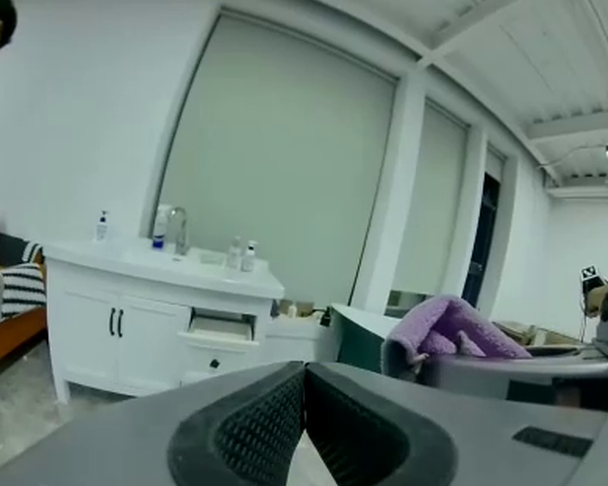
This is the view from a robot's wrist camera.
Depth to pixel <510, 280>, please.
2.46 m.
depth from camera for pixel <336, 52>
1.63 m.
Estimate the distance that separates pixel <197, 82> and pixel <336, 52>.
1.13 m.
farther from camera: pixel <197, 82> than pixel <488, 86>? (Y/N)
N.
